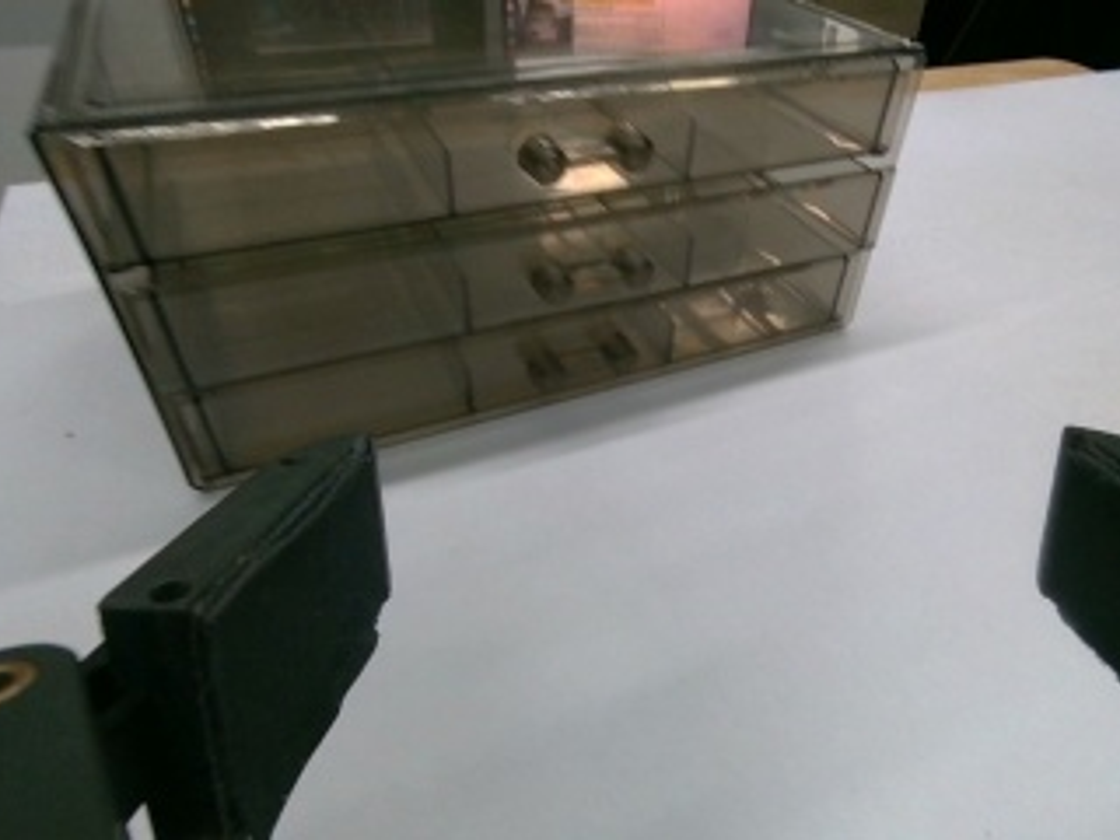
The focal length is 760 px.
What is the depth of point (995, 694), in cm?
18.6
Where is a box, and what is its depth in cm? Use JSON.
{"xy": [453, 211], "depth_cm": 19.7}
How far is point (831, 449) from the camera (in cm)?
24.9
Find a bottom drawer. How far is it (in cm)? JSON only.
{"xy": [397, 393], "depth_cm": 22.8}
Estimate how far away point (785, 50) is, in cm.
22.2
